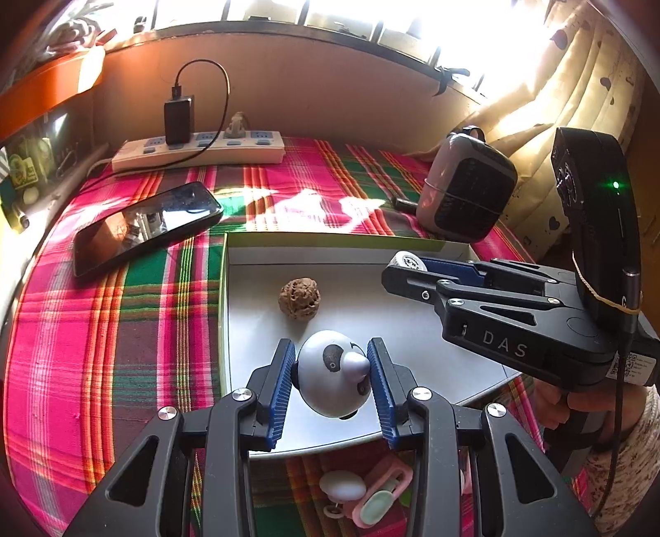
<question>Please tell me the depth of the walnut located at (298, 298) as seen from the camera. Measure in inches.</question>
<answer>From the viewpoint of this photo, the walnut located at (298, 298) is 6.4 in away.</answer>
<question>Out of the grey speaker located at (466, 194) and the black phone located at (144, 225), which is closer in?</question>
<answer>Looking at the grey speaker located at (466, 194) and the black phone located at (144, 225), the camera sits closer to the black phone.</answer>
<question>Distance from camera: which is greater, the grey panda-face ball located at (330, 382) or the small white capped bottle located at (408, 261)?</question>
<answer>Out of the grey panda-face ball located at (330, 382) and the small white capped bottle located at (408, 261), the one further from the camera is the small white capped bottle.</answer>
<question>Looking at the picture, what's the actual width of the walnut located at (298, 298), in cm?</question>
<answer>The width of the walnut located at (298, 298) is 2.8 cm.</answer>
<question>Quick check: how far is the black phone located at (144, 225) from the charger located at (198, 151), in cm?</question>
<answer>The vector from the black phone located at (144, 225) to the charger located at (198, 151) has a length of 14.4 cm.</answer>
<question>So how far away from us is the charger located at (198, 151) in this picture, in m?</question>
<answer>The charger located at (198, 151) has a depth from the camera of 0.268 m.</answer>
